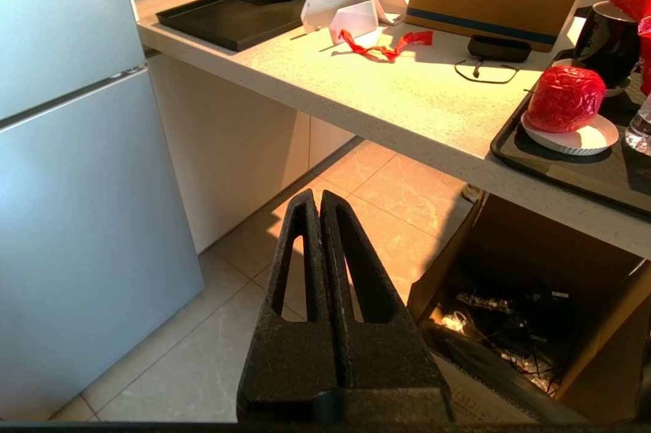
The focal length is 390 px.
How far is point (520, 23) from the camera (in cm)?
66.8
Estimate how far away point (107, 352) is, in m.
1.082
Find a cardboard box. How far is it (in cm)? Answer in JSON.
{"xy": [528, 19], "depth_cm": 65.8}
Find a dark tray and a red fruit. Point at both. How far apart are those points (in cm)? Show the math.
Dark tray: at (233, 21), depth ≈ 77.2 cm
Red fruit: at (568, 95), depth ≈ 44.5 cm
Gap across the image ≈ 49.1 cm
Depth gap = 77.2 - 44.5 = 32.7 cm
Total distance = √(gap across the image² + depth gap²) = √(49.1² + 32.7²) = 59.0 cm
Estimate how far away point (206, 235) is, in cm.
130.2
